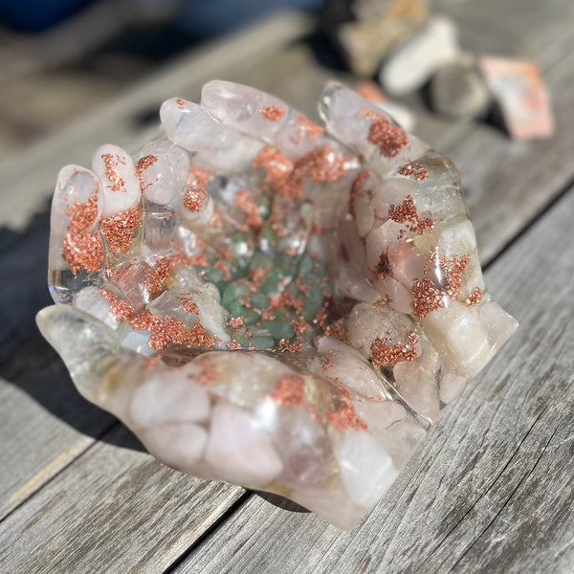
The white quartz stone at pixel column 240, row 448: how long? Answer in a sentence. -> The physical length of the white quartz stone at pixel column 240, row 448 comes to roughly 24 mm.
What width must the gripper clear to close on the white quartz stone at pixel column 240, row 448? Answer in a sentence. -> Edge to edge, the white quartz stone at pixel column 240, row 448 spans 17 mm.
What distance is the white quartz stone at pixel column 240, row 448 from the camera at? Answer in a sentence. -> From the viewpoint of this photo, the white quartz stone at pixel column 240, row 448 is 262 mm away.
